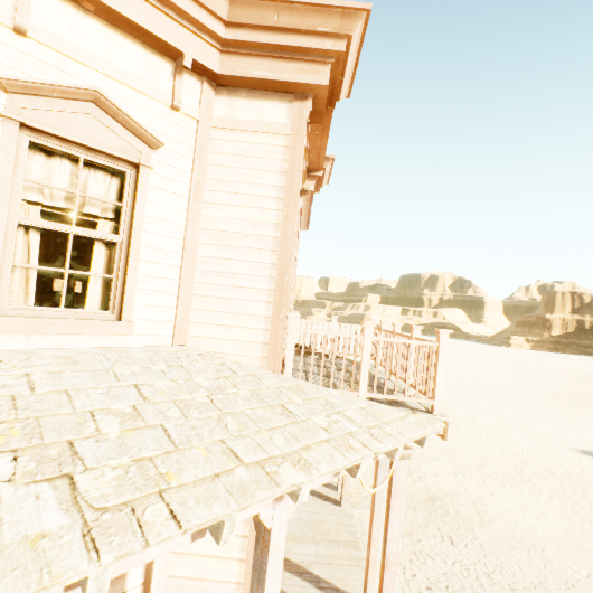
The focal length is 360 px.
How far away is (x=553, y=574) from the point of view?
268 inches

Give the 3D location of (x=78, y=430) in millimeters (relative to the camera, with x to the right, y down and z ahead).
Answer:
(-1456, 894, 2418)

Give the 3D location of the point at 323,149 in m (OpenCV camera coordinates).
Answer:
(0.53, -2.82, 6.83)

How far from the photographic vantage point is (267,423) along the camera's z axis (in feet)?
10.4

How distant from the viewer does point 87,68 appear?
3479 millimetres

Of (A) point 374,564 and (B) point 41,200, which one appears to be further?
(A) point 374,564

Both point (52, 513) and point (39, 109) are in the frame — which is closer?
point (52, 513)

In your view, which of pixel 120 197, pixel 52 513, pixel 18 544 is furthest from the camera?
pixel 120 197

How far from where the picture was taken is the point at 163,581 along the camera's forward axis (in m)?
4.11

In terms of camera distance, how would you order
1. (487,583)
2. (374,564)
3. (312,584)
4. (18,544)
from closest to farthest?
(18,544)
(374,564)
(312,584)
(487,583)

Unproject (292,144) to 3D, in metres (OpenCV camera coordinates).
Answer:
(-0.05, -1.86, 4.38)

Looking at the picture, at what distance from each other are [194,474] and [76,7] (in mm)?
4258

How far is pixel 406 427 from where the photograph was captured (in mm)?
3854

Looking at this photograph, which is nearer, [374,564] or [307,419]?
[307,419]

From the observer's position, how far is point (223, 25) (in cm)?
406

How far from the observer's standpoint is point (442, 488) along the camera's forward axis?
32.5 ft

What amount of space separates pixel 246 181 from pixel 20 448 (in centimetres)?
338

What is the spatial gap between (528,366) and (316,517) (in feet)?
165

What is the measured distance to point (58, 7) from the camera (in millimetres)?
3292

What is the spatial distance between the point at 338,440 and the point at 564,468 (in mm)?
13530

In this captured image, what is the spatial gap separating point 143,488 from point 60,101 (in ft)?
11.2

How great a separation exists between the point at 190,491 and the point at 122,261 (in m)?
2.57

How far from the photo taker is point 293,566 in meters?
5.77
